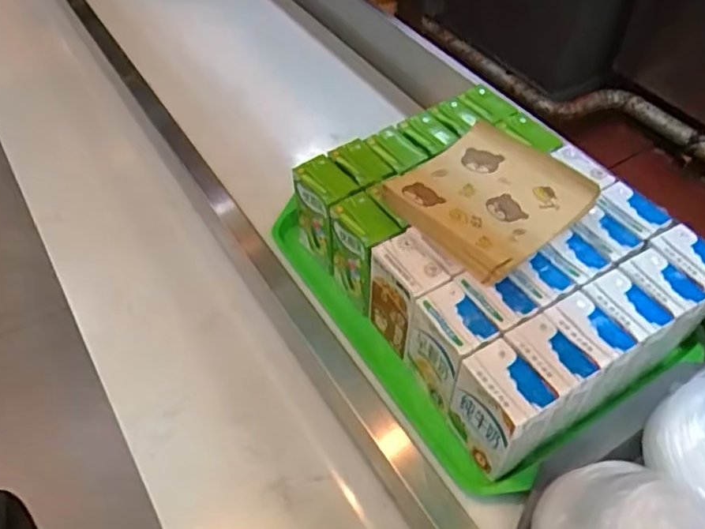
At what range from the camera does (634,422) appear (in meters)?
0.512

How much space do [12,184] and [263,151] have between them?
1118 mm

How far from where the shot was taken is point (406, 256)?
531 mm

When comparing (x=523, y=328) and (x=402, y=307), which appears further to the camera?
(x=402, y=307)

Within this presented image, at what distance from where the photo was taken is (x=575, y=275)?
0.527 metres

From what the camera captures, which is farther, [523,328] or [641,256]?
[641,256]

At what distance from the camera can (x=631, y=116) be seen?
206.4 centimetres

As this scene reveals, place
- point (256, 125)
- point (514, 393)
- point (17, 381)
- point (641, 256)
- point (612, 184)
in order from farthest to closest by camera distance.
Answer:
point (17, 381) > point (256, 125) > point (612, 184) > point (641, 256) > point (514, 393)

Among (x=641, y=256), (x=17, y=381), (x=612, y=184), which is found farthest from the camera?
(x=17, y=381)

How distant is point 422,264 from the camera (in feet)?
1.727

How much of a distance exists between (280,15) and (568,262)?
692 mm

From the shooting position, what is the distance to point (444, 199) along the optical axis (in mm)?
556

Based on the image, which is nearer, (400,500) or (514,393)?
(514,393)

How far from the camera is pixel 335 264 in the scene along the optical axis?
633 mm

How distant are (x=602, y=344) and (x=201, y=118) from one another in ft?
2.759

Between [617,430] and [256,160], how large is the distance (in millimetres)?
840

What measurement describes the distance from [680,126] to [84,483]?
83.24 inches

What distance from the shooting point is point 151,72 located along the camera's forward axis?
3.554ft

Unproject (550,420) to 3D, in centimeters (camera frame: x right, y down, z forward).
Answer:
(15.3, 12.0, 47.0)

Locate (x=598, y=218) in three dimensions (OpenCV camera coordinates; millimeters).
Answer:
(229, -43, 567)

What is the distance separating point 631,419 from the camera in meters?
0.513

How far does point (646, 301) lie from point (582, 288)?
2.04 inches

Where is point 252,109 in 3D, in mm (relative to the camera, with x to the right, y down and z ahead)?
(-173, -268, 1055)
